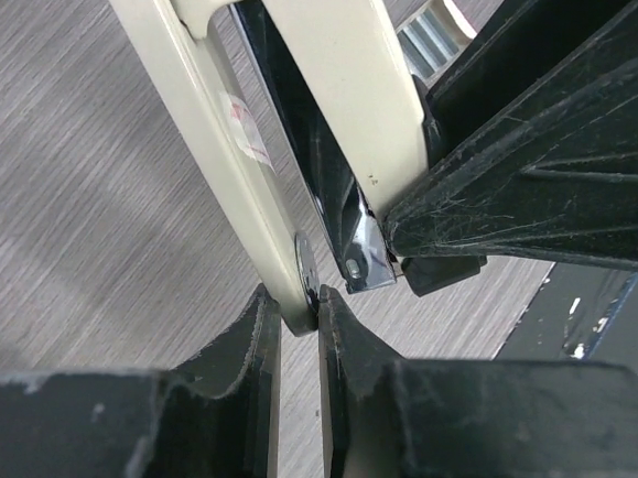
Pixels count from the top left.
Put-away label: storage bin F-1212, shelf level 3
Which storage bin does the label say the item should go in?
Bin F-1212
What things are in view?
Black gripper fingers, a cream stapler-like tool with a shiny dark strip, another black gripper-like part, a pale ribbed item and a grey wood-grain surface.
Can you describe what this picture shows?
A close-up from a gripper's camera shows black fingers holding the end of a cream-coloured tool that looks like an opened stapler, above a grey wood-grain surface.
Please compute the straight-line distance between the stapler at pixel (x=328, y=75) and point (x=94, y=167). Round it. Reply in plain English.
The stapler at pixel (x=328, y=75) and point (x=94, y=167) sit about 8 inches from each other.
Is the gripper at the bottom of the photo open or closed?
Closed on the cream object
